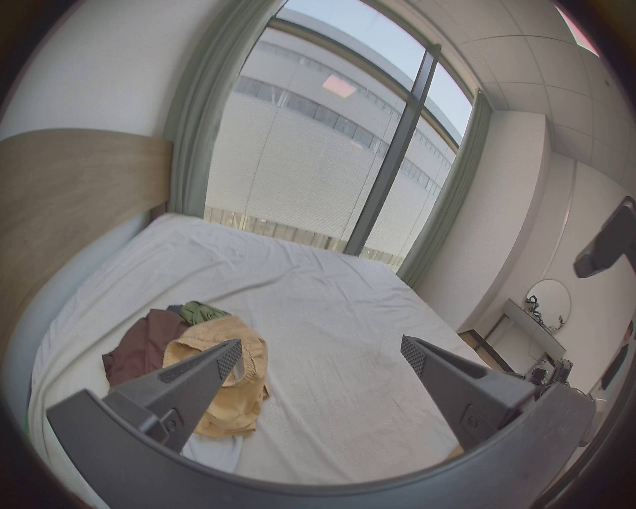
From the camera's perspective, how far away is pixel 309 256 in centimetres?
119.7

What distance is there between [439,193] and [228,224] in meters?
2.130

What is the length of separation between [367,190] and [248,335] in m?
1.549

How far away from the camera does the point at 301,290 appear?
0.802 meters

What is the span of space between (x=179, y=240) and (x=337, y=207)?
1241 mm

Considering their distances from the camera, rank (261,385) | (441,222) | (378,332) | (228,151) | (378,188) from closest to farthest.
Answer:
(261,385)
(378,332)
(228,151)
(378,188)
(441,222)

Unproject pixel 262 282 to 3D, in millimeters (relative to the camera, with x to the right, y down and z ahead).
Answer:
(-242, 120, 728)

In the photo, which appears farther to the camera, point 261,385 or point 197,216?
point 197,216

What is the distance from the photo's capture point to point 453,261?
5.549ft

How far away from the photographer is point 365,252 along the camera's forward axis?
172.2cm

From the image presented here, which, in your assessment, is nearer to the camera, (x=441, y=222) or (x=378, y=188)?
(x=378, y=188)

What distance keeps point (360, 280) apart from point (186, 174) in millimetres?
1354

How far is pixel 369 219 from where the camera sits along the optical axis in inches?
60.36

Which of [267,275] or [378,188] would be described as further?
[378,188]

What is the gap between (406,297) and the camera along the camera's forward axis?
1.183m

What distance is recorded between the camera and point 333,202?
148.5 cm

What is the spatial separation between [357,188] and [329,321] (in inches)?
48.89

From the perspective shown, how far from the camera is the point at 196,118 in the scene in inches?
28.05

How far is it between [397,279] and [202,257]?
1500 mm

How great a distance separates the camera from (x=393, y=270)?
196.7cm

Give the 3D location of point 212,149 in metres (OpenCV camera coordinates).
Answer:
(-0.671, -0.671, 0.886)

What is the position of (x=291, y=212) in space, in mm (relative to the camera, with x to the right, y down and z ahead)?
(-218, -350, 1405)

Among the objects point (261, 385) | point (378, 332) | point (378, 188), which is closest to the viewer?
point (261, 385)
